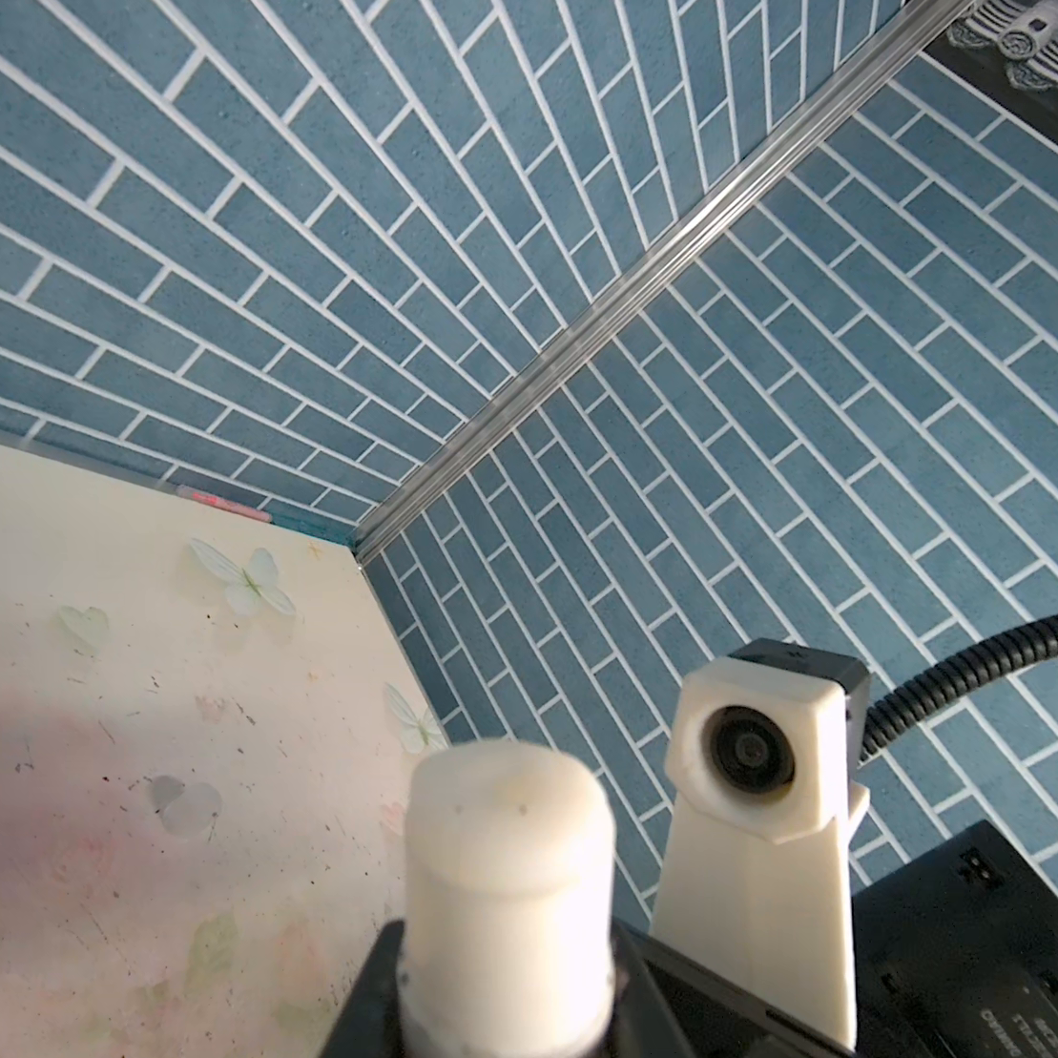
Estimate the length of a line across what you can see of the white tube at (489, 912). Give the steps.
Physical size ≈ 2.1 cm
Edge pixels: (407, 912), (610, 913)
Apparent size = √((610 - 407)² + (913 - 912)²) = 203 px
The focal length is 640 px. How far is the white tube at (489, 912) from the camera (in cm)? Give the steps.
Distance = focal length · physical size / apparent size = 640 · 2.1 / 203 = 6.6 cm
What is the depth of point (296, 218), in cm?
49.9
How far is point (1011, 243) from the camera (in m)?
0.625
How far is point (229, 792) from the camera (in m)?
0.458
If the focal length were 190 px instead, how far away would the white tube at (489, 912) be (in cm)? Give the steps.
Distance = focal length · physical size / apparent size = 190 · 2.1 / 203 = 2.0 cm
